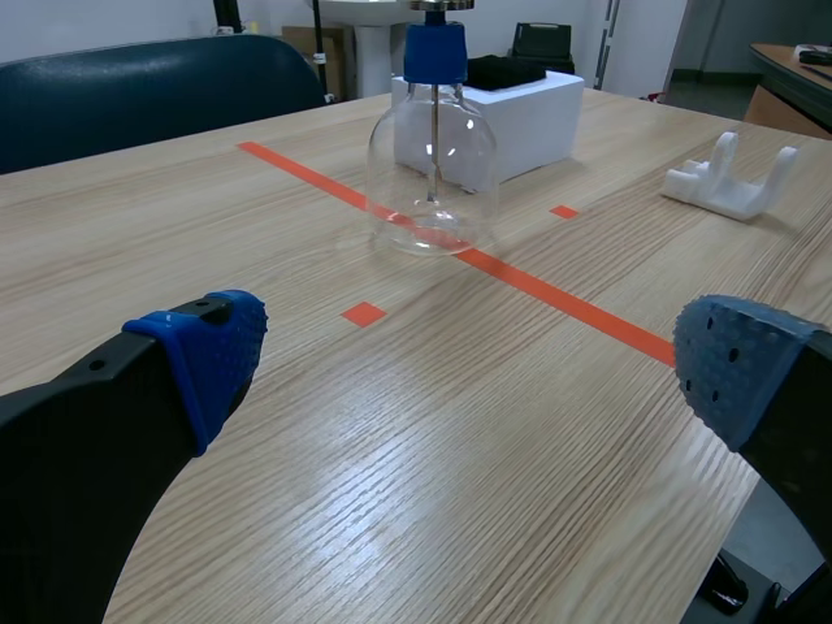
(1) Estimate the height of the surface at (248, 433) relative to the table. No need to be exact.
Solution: Its height is 0 millimetres.
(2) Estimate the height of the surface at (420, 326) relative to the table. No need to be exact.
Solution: Its height is 0 millimetres.
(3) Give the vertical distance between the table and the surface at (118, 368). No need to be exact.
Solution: Its height is 132 millimetres.
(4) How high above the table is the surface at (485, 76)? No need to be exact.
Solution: It's 86 millimetres up.
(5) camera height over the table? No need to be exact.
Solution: The camera is at 181 millimetres.
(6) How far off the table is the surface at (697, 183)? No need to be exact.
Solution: Its height is 21 millimetres.
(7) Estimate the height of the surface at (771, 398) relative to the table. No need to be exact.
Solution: Its height is 123 millimetres.
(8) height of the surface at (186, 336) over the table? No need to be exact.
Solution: Its height is 128 millimetres.
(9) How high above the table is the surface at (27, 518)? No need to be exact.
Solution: Its height is 128 millimetres.
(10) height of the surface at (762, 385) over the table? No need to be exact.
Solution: It's 124 millimetres up.
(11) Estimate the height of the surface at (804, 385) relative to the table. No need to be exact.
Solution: It's 129 millimetres up.
